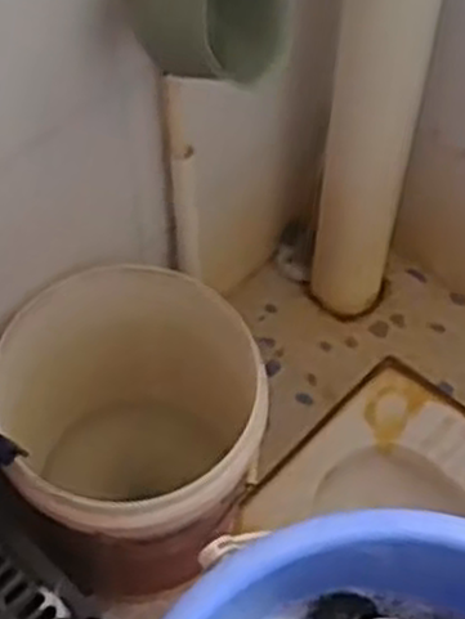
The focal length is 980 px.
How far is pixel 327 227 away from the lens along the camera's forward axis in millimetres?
1427

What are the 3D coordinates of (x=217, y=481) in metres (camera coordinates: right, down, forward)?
(-0.017, 0.182, 1.052)

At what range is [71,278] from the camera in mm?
1152

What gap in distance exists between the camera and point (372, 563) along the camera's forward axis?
662mm

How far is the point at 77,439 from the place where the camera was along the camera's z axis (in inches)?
51.20

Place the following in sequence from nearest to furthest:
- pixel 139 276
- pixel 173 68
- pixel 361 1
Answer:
pixel 173 68, pixel 361 1, pixel 139 276

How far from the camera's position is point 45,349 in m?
1.18

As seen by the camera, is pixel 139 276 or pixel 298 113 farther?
pixel 298 113

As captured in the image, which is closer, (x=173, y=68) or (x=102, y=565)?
(x=173, y=68)

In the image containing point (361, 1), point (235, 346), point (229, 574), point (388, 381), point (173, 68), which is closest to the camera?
point (229, 574)

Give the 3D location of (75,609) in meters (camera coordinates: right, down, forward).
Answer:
(-0.163, 0.308, 1.026)

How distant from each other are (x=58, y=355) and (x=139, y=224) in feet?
0.62

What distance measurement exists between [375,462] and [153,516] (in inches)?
18.81

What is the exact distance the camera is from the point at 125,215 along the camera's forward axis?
114.8 cm

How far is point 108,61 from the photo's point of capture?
3.232 feet

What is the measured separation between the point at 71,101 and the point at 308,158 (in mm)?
567

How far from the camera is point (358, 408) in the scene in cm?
145.1

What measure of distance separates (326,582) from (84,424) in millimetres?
700

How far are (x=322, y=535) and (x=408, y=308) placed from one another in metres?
0.97

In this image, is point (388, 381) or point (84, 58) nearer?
point (84, 58)

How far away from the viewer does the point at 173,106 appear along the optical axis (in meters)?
1.09

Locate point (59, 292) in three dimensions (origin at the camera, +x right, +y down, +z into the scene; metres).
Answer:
(-0.205, -0.020, 1.152)

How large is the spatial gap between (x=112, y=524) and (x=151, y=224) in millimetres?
369
